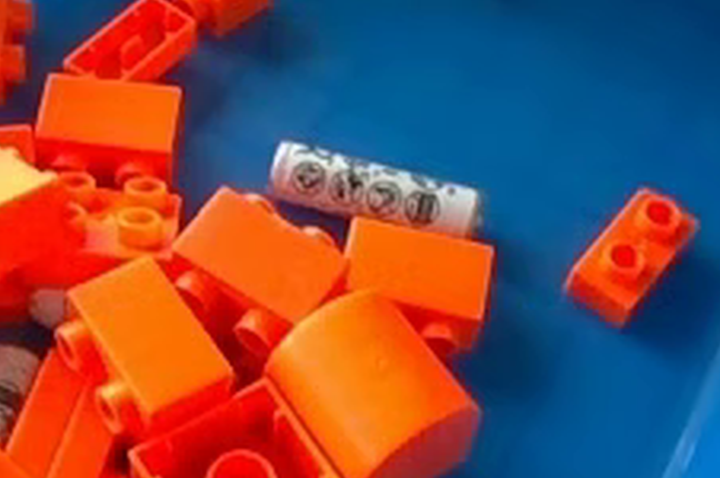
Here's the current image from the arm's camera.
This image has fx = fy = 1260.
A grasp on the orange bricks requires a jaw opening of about 2.1 centimeters.
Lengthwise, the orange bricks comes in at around 3.0 centimeters.
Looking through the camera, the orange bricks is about 21.9 centimeters away.
